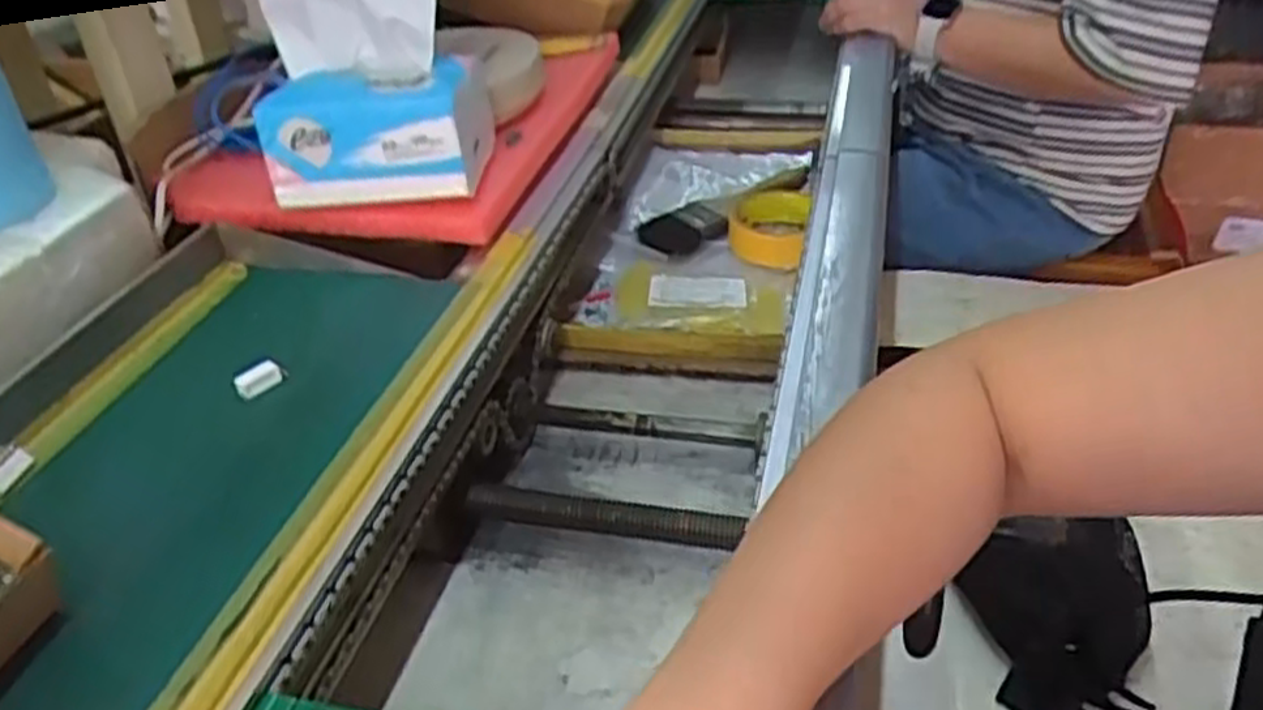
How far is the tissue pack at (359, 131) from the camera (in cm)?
65.3
